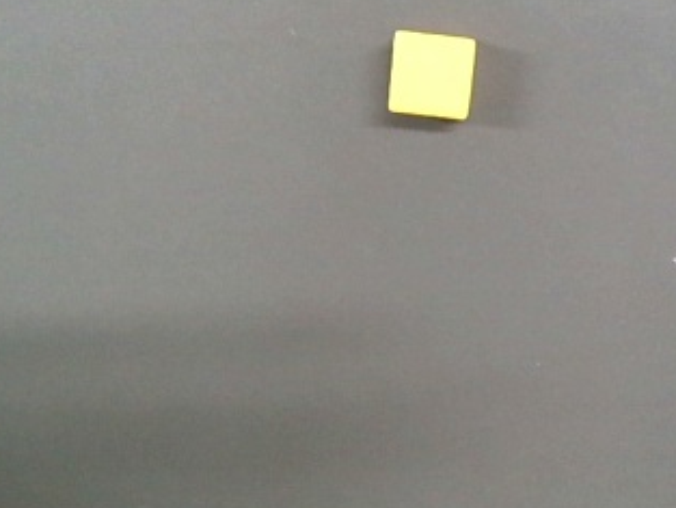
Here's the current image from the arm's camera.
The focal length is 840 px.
A gripper closing on the block at (435, 65) needs an opening of about 5.0 centimeters.
The camera sees the block at (435, 65) at a depth of 52.3 centimeters.
